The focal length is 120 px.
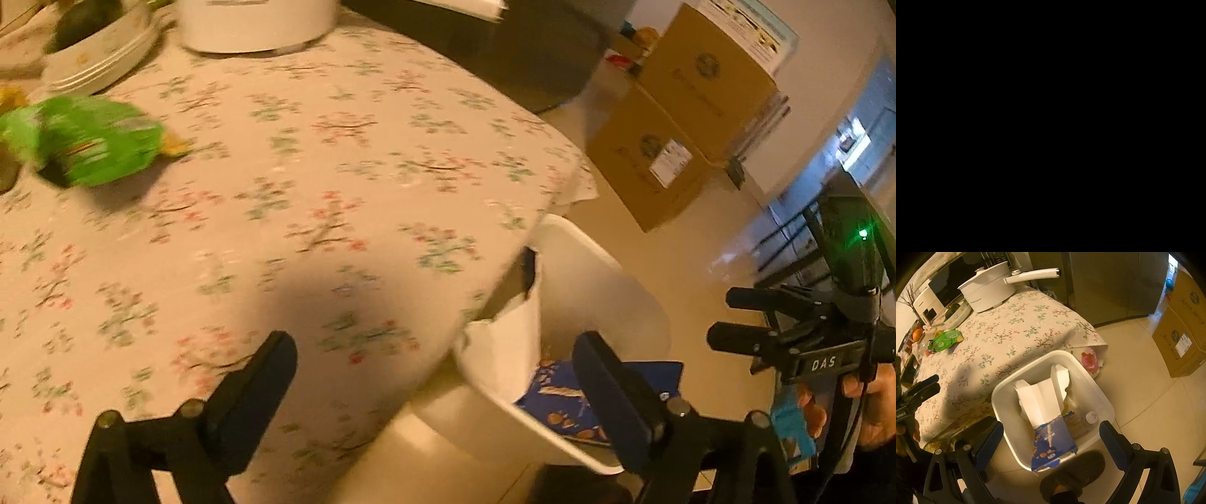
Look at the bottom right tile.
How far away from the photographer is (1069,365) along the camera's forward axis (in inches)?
11.68

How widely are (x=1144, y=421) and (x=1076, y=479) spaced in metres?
0.391

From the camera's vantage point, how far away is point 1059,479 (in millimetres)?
324

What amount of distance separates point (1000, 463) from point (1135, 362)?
2.790 ft

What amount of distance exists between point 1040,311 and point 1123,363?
0.475 m

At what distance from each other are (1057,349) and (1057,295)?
47.5 centimetres

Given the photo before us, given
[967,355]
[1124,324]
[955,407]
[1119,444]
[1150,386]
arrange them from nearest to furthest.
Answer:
[1119,444] < [955,407] < [967,355] < [1150,386] < [1124,324]

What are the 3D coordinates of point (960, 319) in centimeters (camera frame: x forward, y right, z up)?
(36.5, -43.0, 32.5)

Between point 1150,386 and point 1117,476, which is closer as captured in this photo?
point 1117,476

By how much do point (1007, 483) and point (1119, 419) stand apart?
0.596 m

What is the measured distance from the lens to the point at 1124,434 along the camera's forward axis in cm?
41.3

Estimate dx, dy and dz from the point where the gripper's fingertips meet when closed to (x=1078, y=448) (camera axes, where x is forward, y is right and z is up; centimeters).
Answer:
(7.1, 5.0, -7.7)

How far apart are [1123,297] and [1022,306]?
21.94 inches

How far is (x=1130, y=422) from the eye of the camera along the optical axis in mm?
425

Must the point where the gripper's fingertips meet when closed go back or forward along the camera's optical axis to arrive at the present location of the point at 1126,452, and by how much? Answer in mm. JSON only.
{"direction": "back", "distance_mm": 70}

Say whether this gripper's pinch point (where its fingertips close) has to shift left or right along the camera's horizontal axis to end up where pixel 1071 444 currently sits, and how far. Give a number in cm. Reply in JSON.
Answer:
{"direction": "right", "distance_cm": 3.2}

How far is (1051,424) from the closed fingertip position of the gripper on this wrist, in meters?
0.189

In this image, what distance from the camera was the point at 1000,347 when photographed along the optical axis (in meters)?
0.255

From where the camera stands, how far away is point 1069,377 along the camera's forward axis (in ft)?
1.147

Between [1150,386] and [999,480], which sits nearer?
[999,480]

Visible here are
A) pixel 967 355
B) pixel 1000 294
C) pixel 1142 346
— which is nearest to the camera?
pixel 967 355

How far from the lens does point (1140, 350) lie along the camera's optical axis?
20.98 inches

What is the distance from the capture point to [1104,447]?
1.338 ft

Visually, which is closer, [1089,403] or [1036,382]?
[1089,403]

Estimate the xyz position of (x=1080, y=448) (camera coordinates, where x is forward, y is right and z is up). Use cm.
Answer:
(19.9, 5.3, -11.4)

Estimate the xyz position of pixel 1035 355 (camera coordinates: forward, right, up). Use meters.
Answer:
(0.262, -0.037, 0.075)

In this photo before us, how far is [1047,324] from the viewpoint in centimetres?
25.7
